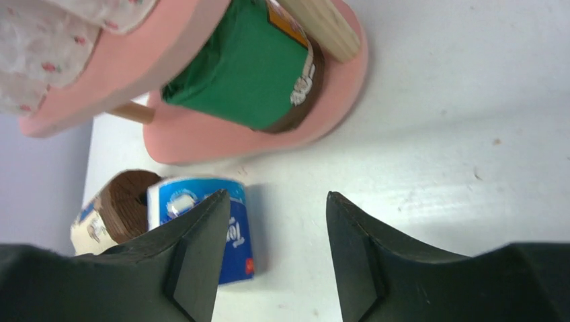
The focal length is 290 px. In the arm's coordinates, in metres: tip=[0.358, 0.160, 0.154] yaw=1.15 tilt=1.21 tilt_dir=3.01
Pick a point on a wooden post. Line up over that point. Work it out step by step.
Wooden post: at (315, 13)
Going straight down, the gripper lands at: (377, 211)
Error right in the image ≈ -0.001 m
Error up in the image ≈ 0.144 m
Image right, in the arm's axes = (cos(yaw), sin(yaw)) = (cos(1.15), sin(1.15)) = (0.408, 0.913)
Image up, in the arm's axes = (-sin(yaw), cos(yaw)) = (-0.913, 0.408)
Move = error right × image right + error up × image up = -0.001 × (0.408, 0.913) + 0.144 × (-0.913, 0.408) = (-0.132, 0.058) m
New position = tip + move = (0.358, 0.160) + (-0.132, 0.058) = (0.226, 0.218) m
Length of the move = √((-0.132)² + 0.058²) = 0.144 m
Already lined up (within 0.02 m)? 0.144 ≥ 0.02, so no
